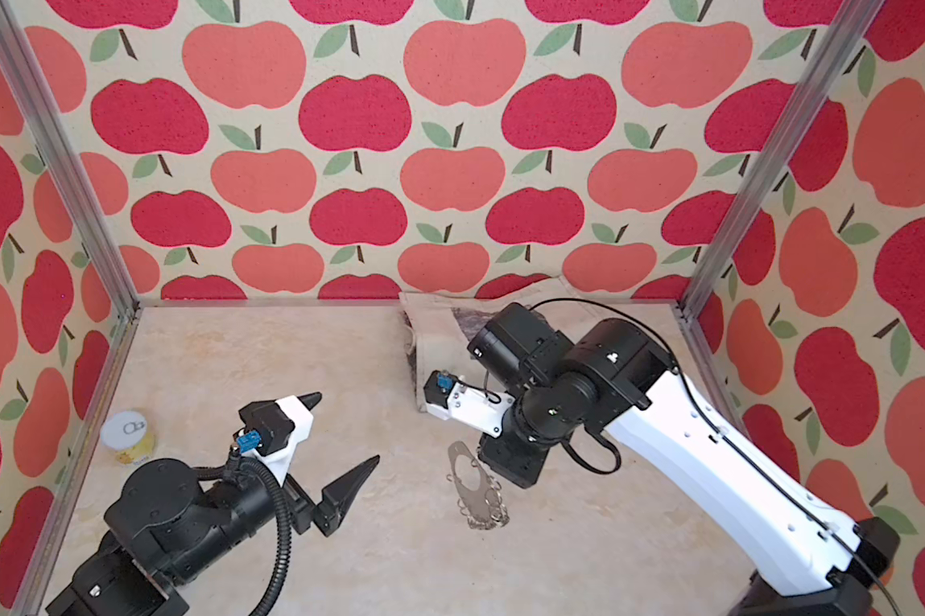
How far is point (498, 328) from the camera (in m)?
0.541
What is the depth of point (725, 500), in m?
0.443
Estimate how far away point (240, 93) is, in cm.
95.5
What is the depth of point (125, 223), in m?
1.132
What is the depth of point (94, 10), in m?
0.856
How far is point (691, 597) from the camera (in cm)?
85.4
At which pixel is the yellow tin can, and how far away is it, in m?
(125, 433), 0.972 m
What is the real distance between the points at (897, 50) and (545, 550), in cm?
83.3
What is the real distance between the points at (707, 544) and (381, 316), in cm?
69.7
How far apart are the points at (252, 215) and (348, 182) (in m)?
0.201
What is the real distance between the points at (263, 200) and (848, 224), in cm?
93.7
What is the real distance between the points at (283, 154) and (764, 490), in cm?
87.5
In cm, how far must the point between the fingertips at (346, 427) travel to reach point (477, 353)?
15.3
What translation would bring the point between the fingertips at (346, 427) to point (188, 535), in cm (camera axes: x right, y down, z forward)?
-11.8, 7.0, -13.6
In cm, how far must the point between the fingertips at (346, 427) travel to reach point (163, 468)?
19.5
